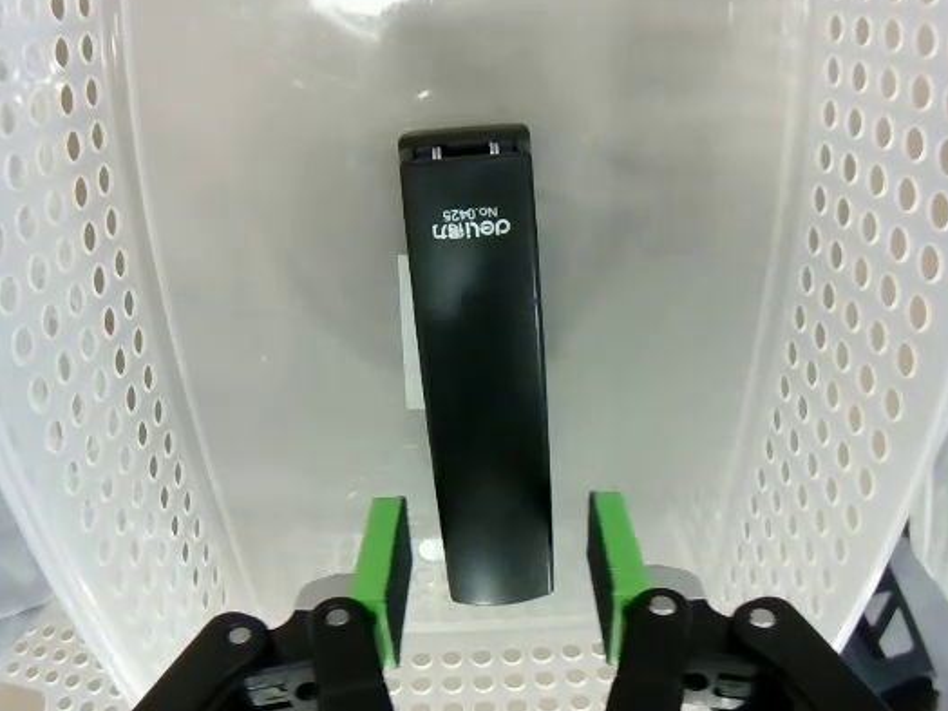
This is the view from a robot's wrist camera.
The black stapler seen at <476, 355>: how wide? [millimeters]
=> Approximately 27 millimeters.
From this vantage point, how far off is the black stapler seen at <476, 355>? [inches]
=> Approximately 5.5 inches.
